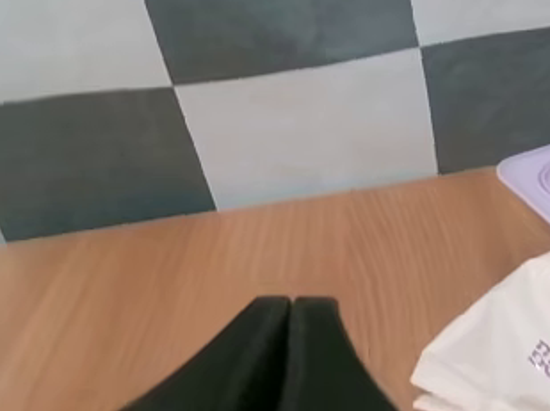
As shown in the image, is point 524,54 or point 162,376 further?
point 524,54

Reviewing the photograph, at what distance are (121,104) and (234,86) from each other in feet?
0.239

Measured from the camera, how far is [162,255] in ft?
1.443

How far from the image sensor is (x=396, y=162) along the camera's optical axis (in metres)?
0.447

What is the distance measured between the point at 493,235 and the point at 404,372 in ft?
0.354

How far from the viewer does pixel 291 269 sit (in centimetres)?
39.3

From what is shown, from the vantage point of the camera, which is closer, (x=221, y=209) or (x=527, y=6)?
(x=527, y=6)

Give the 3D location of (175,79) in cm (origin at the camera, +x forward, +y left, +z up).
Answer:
(43.5, 6.1, 7.9)

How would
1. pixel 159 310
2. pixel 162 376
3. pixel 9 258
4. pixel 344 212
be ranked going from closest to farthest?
1. pixel 162 376
2. pixel 159 310
3. pixel 344 212
4. pixel 9 258

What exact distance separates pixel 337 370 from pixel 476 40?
0.356m

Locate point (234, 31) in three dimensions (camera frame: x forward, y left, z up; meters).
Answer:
(0.414, 0.024, 0.104)

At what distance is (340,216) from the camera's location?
16.91 inches

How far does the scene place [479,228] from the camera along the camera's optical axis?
0.385m

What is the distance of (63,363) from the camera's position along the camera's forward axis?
0.374m

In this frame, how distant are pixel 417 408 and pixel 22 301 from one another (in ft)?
0.839

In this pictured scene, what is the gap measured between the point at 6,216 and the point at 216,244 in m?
0.166

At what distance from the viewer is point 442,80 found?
0.421 metres

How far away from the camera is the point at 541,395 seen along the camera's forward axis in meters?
0.230

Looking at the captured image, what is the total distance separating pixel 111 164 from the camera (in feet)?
1.557

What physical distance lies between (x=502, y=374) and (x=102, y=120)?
1.013ft

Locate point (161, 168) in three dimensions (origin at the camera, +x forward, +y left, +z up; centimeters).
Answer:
(47.2, 7.4, 2.5)

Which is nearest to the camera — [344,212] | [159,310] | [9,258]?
[159,310]

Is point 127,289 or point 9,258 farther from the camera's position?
point 9,258
